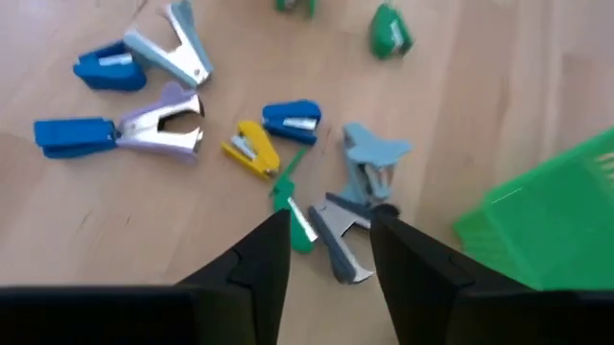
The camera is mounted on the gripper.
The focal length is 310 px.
Q: If the photo is revealed on screen with a downward wipe, which of the yellow stapler at pixel <251, 151> or the grey remover at pixel <335, 220> shows up first?
A: the yellow stapler
Q: Working up from the photo's lower edge, would the grey remover at pixel <335, 220> be met later than the blue stapler at pixel <292, 121>?
A: no
Q: If the yellow stapler at pixel <251, 151> were moved to the opposite side of the gripper, would it then be to the left of the gripper from the camera's view?
A: no
